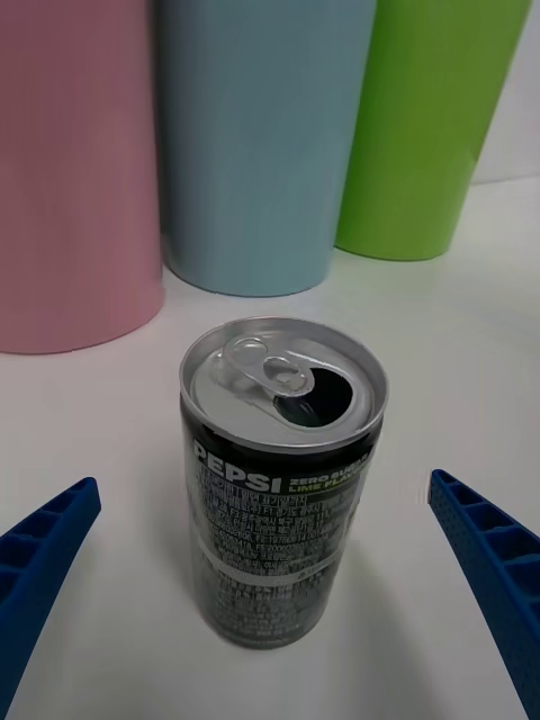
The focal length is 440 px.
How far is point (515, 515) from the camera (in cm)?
19.9
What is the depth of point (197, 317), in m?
0.328
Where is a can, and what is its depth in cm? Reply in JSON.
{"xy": [281, 496], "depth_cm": 10.1}
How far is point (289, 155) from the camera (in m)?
0.295
